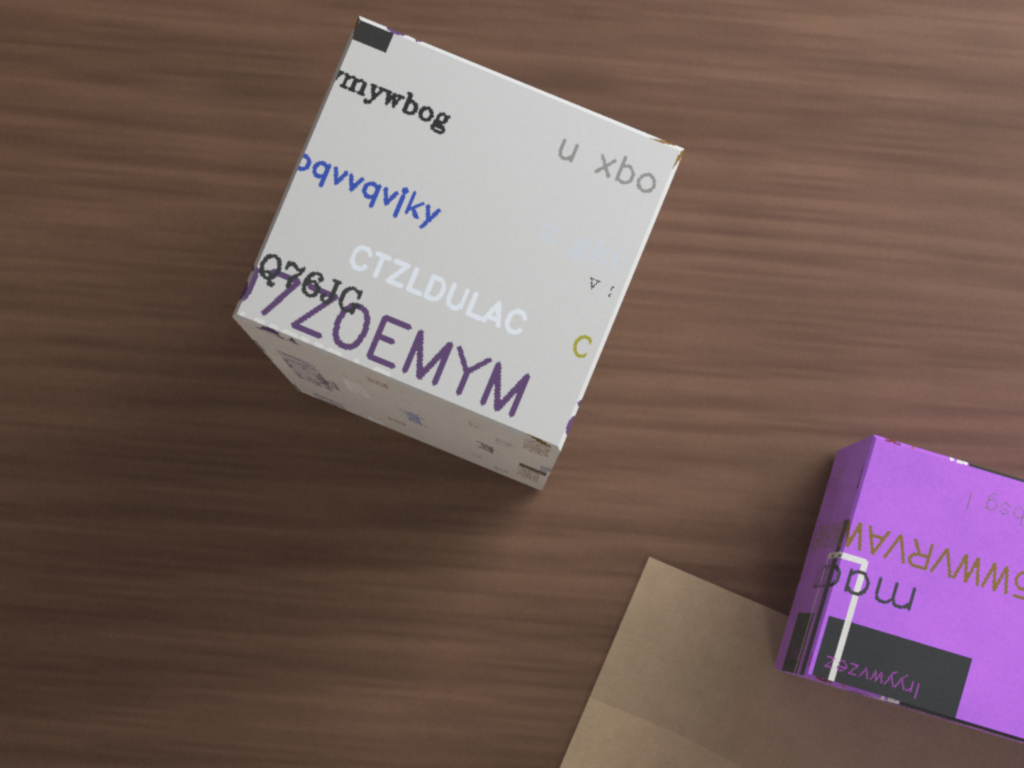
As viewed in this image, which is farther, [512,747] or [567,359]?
[512,747]

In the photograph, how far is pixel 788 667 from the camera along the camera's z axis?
29.80 inches

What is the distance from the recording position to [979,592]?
0.718 m

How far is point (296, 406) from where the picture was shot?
31.45 inches

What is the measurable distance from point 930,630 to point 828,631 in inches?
1.00

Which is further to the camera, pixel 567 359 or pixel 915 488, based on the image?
pixel 915 488

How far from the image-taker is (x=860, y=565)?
719 mm

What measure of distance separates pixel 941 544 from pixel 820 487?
83 millimetres

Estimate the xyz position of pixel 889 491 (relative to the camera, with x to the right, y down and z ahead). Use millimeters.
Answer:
(94, 27, 720)

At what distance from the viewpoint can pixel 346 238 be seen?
0.592 metres

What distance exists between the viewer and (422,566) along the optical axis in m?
0.796

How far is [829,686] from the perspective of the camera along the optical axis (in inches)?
31.23

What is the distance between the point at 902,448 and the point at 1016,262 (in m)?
0.106

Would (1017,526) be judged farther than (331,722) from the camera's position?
No

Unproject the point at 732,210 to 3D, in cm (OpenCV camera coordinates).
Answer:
(6.2, -4.8, 80.4)

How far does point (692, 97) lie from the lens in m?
0.806
